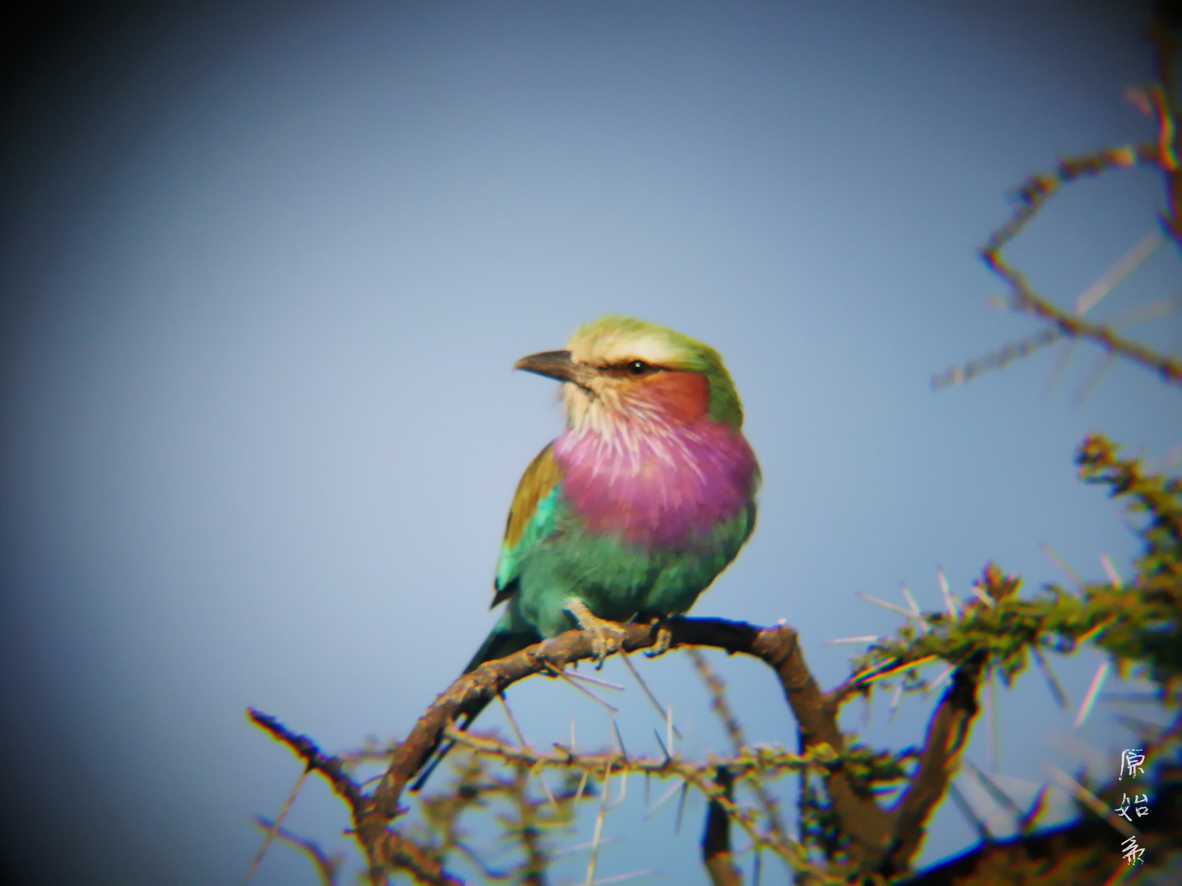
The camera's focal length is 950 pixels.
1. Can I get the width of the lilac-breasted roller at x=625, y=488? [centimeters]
11.3 cm
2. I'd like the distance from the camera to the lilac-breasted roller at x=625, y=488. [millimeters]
471 mm
